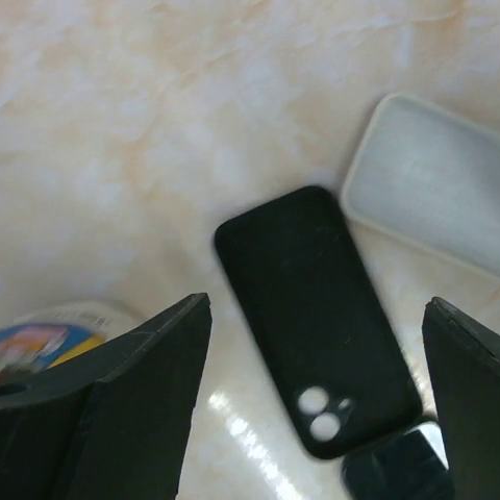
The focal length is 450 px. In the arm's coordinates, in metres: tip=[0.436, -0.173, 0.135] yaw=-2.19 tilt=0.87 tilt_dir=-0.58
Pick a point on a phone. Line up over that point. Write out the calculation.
Phone: at (294, 268)
Going straight down, the gripper lands at: (320, 283)
Offset right in the image: about -0.016 m
Offset up in the image: about 0.008 m
Image right, in the arm's axes = (cos(yaw), sin(yaw)) = (cos(-2.19), sin(-2.19)) = (-0.580, -0.814)
Image up, in the arm's axes = (-sin(yaw), cos(yaw)) = (0.814, -0.580)
Move = offset right * image right + offset up * image up = -0.016 * (-0.580, -0.814) + 0.008 * (0.814, -0.580) = (0.016, 0.008) m
Target = tip + move = (0.436, -0.173) + (0.016, 0.008) = (0.452, -0.165) m
Distance to move = sqrt(0.016^2 + 0.008^2) = 0.018 m
Already lined up (within 0.02 m)? 0.018 < 0.02, so yes
